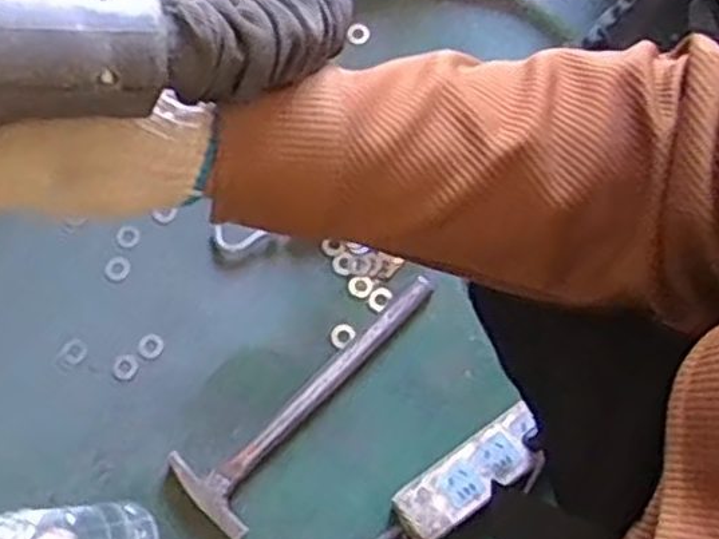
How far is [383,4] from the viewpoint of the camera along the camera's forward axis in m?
0.925

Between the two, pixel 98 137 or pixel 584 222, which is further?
pixel 584 222

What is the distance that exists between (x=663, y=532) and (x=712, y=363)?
62 mm

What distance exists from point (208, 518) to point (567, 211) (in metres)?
0.520

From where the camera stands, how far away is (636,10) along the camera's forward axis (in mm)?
793

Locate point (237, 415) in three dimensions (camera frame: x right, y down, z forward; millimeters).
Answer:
(-115, 138, 814)

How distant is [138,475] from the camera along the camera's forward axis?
78.7 cm

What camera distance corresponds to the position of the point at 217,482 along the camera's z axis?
78.8 cm

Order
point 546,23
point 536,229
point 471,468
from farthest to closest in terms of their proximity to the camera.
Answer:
point 546,23, point 471,468, point 536,229

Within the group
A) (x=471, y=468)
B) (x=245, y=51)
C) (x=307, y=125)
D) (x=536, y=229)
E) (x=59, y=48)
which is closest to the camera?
(x=59, y=48)

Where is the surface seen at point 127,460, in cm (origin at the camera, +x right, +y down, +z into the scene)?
(-21.4, 17.7, 79.2)

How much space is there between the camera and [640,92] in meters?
0.379

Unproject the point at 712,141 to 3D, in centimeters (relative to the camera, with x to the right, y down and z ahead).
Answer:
(14.3, -5.2, 35.9)

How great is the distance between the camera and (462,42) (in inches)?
36.83

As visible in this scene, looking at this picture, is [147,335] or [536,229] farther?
[147,335]

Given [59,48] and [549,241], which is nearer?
[59,48]

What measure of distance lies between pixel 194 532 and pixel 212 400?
12.2 centimetres

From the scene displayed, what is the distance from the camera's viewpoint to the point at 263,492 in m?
0.802

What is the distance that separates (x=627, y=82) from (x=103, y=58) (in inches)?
8.95

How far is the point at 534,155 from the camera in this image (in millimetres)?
372

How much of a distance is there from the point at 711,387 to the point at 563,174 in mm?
110

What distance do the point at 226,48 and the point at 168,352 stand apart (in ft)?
1.915

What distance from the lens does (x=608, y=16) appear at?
0.805 m
